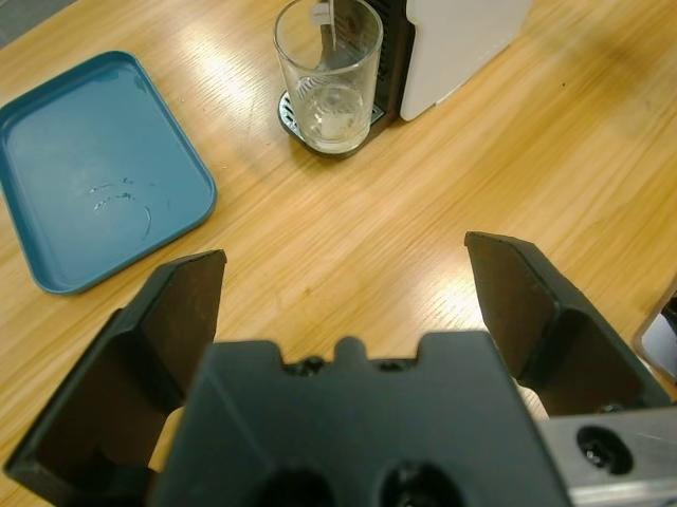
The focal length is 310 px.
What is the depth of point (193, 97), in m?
0.324
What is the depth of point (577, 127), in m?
0.312
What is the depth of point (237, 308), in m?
0.262
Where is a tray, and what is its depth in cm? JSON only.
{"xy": [104, 179], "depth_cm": 29.5}
